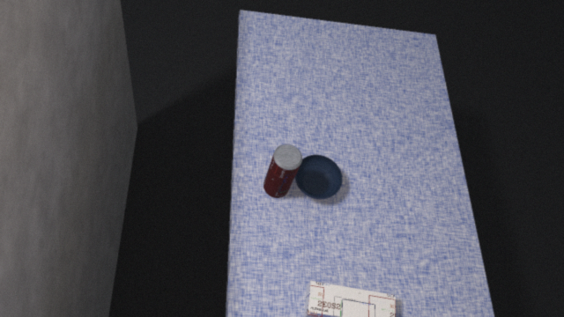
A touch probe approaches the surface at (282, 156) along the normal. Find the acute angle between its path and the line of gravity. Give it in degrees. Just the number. 1
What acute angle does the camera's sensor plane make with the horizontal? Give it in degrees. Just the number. 30
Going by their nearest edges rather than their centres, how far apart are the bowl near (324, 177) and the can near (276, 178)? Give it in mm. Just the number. 7
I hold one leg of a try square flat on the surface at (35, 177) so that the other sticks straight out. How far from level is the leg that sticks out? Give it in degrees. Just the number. 0
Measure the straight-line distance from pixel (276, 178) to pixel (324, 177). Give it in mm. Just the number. 148
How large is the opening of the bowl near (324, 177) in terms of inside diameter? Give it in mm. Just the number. 96
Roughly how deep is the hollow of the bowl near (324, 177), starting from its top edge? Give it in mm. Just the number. 32
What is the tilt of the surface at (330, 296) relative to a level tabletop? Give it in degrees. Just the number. 0
